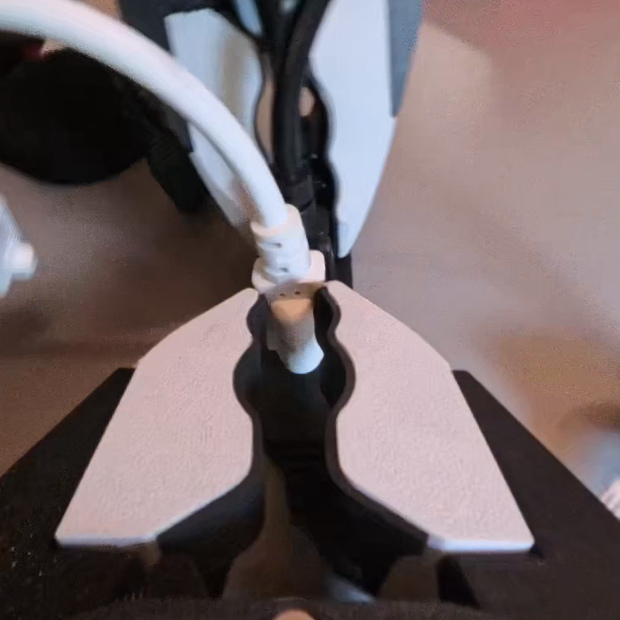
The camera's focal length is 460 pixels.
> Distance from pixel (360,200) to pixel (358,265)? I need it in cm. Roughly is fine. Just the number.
5
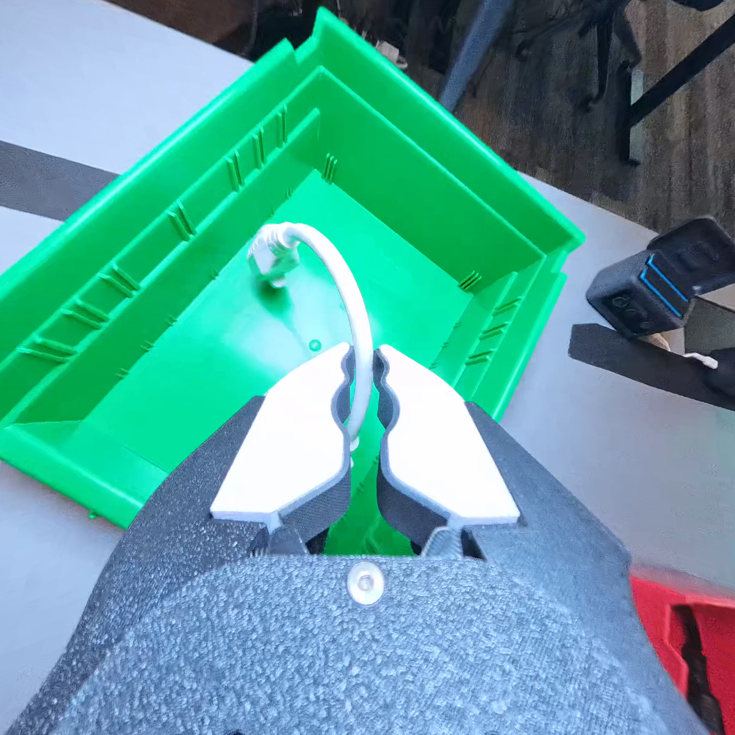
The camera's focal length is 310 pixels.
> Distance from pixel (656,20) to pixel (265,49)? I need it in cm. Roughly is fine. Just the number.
224
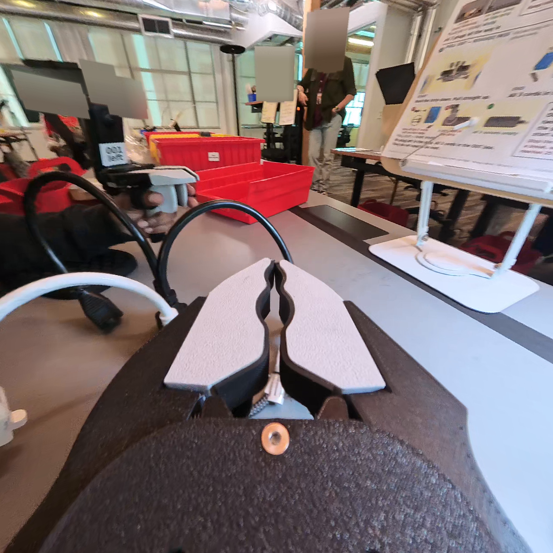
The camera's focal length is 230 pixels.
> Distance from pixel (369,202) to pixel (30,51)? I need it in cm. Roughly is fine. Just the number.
708
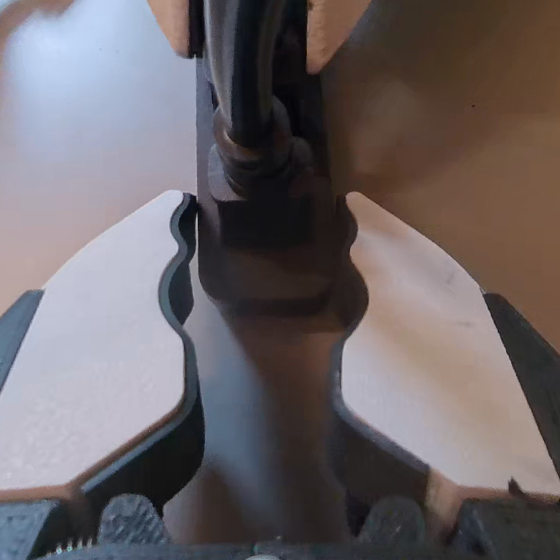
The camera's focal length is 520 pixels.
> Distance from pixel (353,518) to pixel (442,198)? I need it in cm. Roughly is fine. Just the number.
10
